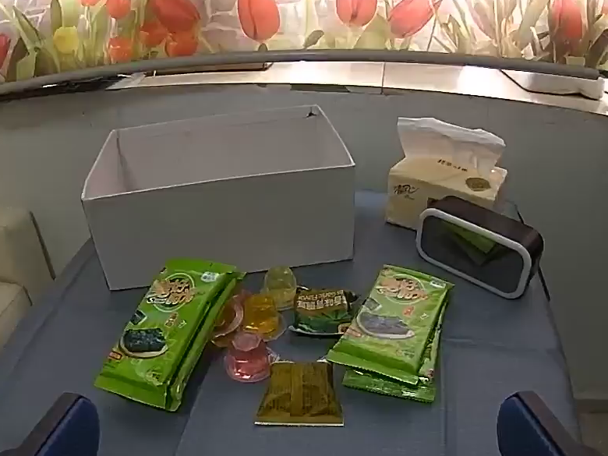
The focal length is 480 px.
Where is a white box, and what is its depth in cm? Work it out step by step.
Position in the image: (256, 189)
Opposite edges: (85, 213), (354, 177)
Size in pixels = √((354 − 85)² + (213 − 177)²) = 271 px
Actual size ≈ 28.2 cm
Distance from the camera = focal length × actual size / size in pixels = 480 × 28.2 / 271 = 49.9 cm
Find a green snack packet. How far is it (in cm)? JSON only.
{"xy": [161, 344], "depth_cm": 39.6}
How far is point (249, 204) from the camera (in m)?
0.49
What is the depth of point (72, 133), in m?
0.84
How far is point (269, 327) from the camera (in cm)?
46.4
